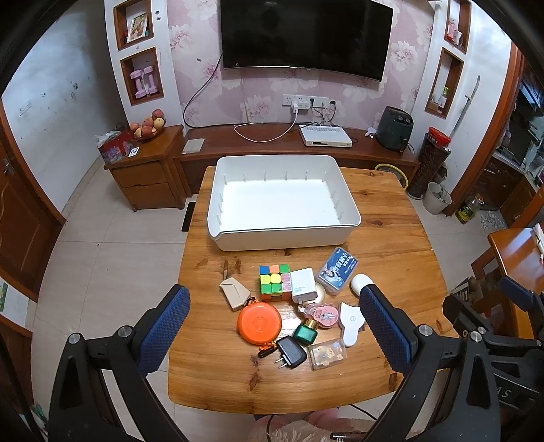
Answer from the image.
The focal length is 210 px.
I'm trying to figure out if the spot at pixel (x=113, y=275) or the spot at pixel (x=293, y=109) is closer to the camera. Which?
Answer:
the spot at pixel (x=113, y=275)
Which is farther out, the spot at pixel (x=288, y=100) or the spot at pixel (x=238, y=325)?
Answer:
the spot at pixel (x=288, y=100)
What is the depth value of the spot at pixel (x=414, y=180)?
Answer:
138.9 cm
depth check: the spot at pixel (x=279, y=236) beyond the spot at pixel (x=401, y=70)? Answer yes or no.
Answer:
no
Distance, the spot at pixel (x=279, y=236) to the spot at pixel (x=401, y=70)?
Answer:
159.6 cm
